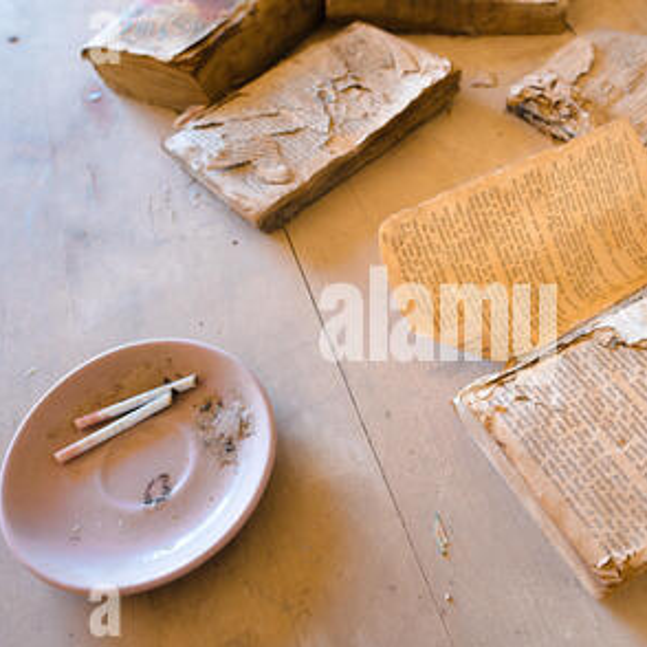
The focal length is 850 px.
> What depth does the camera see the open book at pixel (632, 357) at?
16.0 inches
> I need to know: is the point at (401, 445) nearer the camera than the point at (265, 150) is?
yes
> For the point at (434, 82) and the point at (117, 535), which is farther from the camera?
the point at (434, 82)
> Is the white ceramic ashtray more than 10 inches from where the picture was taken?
yes
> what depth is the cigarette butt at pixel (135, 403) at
16.3 inches
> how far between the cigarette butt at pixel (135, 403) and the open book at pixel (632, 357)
9.5 inches
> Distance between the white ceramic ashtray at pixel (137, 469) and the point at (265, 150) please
7.9 inches
